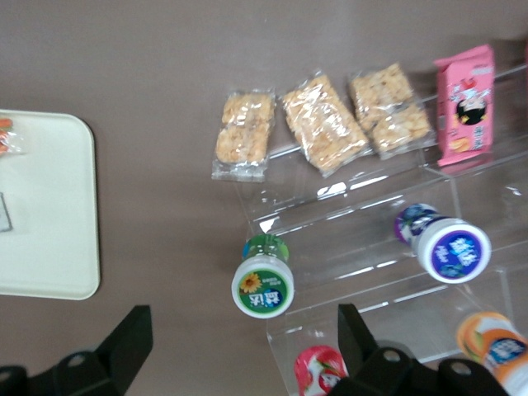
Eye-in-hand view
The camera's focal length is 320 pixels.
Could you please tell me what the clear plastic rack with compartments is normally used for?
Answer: Holding and displaying items
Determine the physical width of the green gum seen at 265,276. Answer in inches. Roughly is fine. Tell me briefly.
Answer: 2 in or so.
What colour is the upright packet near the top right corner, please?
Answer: Pink
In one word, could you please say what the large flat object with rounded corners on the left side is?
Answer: Tray
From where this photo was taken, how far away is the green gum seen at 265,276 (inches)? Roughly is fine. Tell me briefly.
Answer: Roughly 11 in.
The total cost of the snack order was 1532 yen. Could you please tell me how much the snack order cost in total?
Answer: 1532 yen
